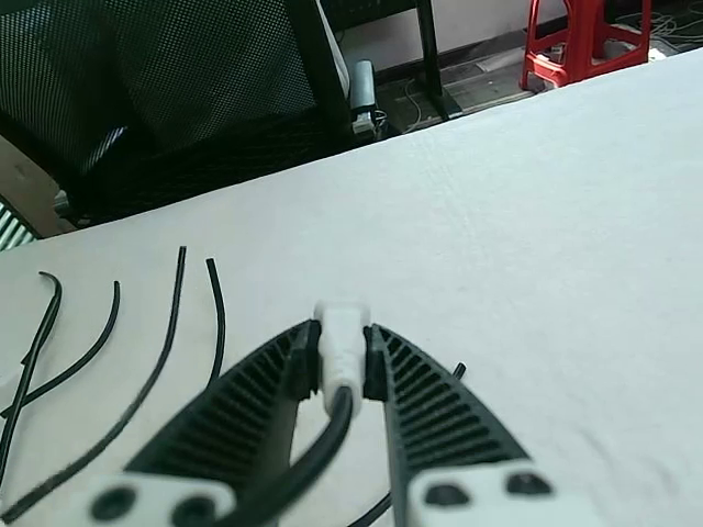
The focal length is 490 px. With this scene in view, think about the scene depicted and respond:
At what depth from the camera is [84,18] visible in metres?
0.613

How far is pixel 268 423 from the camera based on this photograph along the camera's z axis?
0.094 m

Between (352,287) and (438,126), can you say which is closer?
(352,287)

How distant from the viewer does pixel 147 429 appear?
28.5 centimetres

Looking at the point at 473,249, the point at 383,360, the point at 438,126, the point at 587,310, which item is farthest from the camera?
the point at 438,126

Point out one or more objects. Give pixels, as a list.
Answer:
- mesh chair (199,89)

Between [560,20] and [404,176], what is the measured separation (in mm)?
1787

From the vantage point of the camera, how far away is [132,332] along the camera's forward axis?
34.7 cm

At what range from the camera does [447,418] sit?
9.2cm

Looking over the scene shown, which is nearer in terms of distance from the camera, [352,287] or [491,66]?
[352,287]

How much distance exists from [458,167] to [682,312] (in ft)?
0.638

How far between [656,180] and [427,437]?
0.324 metres

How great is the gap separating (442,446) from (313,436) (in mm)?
186

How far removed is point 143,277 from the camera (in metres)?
0.389

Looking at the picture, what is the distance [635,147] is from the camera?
0.367 m

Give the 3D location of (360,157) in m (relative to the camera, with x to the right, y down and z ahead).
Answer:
(-0.002, -0.096, 0.444)

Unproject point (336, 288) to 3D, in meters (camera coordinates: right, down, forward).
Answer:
(-0.018, 0.016, 0.333)

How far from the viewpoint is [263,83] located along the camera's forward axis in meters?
0.690
